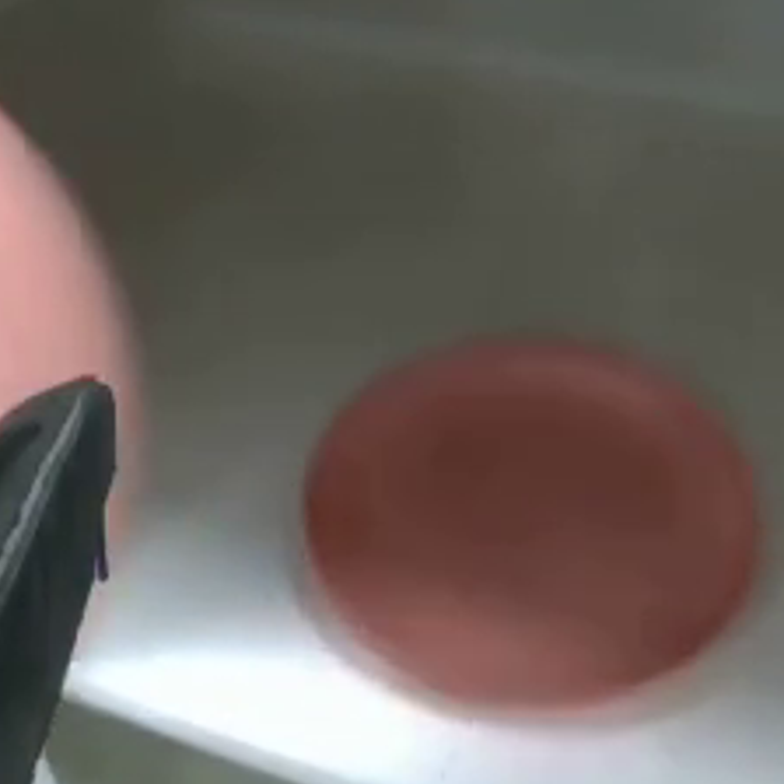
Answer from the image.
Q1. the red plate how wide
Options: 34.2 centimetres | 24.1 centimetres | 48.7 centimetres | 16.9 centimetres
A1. 16.9 centimetres

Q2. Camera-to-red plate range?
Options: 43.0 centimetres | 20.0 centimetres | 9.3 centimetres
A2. 43.0 centimetres

